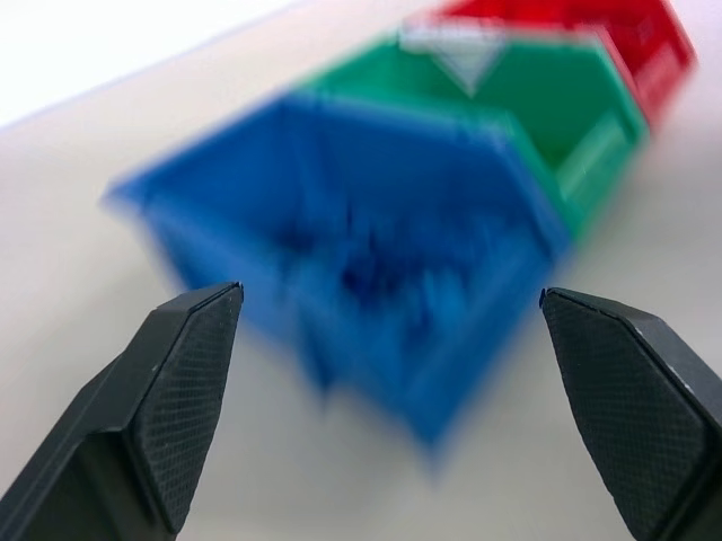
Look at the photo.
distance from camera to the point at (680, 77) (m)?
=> 0.312 m from the camera.
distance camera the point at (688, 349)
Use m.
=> About 0.068 m.
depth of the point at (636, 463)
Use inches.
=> Its depth is about 2.7 in.
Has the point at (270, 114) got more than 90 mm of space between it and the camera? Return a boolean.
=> True
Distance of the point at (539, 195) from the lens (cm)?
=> The depth is 18.8 cm.
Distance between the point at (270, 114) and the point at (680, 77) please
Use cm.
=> About 29.1 cm, straight-line.
